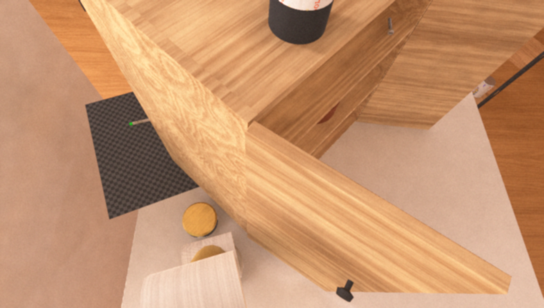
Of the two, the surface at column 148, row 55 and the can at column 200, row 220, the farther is the can at column 200, row 220.
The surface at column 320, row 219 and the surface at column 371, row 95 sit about 573 mm from each other.
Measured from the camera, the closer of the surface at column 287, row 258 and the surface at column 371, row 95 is the surface at column 287, row 258.
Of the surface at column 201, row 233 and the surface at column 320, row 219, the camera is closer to the surface at column 320, row 219.
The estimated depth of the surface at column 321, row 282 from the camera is 645 mm.
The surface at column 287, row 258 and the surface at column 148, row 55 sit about 502 mm from each other.
